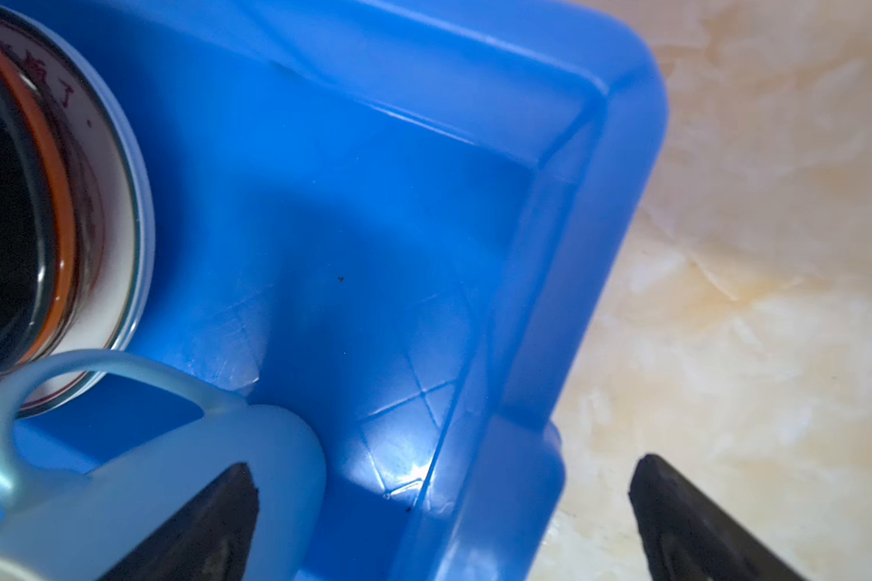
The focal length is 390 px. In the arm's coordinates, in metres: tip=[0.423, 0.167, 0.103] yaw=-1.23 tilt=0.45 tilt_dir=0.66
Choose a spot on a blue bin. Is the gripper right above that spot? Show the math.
Blue bin: pixel (399, 127)
Where the gripper would land: (468, 367)
Gap right in the image: about -0.030 m
Gap up in the image: about 0.101 m
Image right, in the arm's axes = (cos(yaw), sin(yaw)) = (cos(-1.23), sin(-1.23)) = (0.334, -0.942)
Image up, in the arm's axes = (-sin(yaw), cos(yaw)) = (0.942, 0.334)
Move = gap right * image right + gap up * image up = -0.030 * (0.334, -0.942) + 0.101 * (0.942, 0.334) = (0.085, 0.062) m
Target = tip + move = (0.423, 0.167) + (0.085, 0.062) = (0.508, 0.229) m
Length of the move = sqrt(0.085^2 + 0.062^2) = 0.105 m
Lined up (within 0.02 m)? 0.105 >= 0.02, so no
